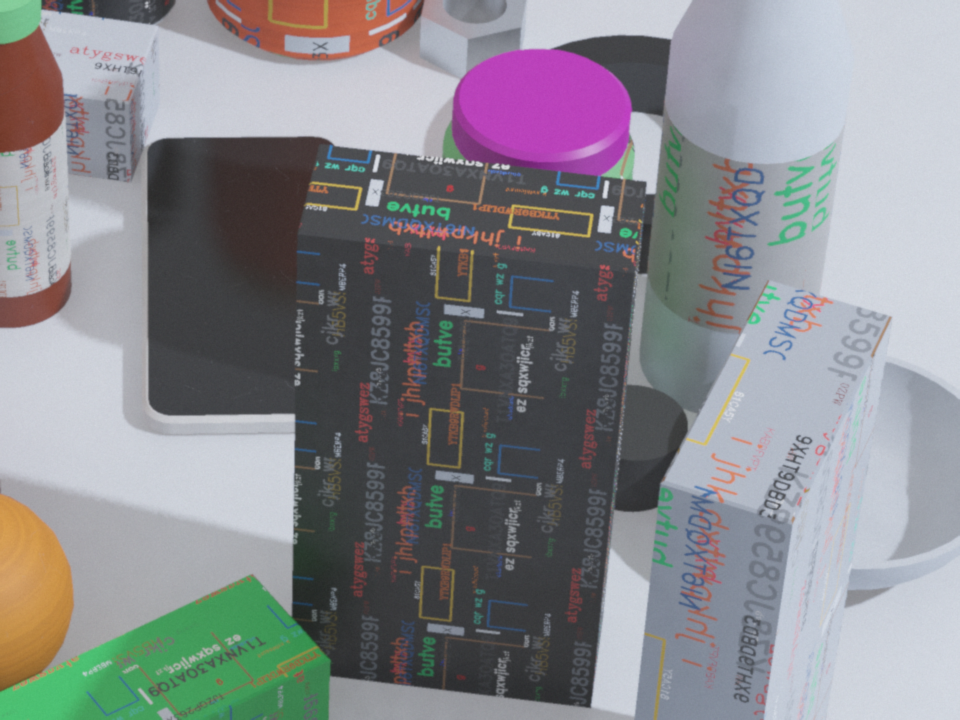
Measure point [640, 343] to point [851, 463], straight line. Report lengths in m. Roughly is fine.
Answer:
0.3
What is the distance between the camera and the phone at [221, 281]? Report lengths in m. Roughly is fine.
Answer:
1.3
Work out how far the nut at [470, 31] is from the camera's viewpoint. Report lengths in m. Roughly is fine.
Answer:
1.4
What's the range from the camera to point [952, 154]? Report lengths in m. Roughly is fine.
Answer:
1.4
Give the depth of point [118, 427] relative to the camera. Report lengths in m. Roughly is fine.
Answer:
1.2
